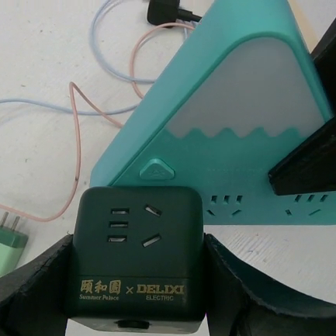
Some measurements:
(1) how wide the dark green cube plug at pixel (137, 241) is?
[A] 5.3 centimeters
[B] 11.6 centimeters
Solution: [A] 5.3 centimeters
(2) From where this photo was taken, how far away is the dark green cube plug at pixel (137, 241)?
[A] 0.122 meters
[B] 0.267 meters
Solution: [A] 0.122 meters
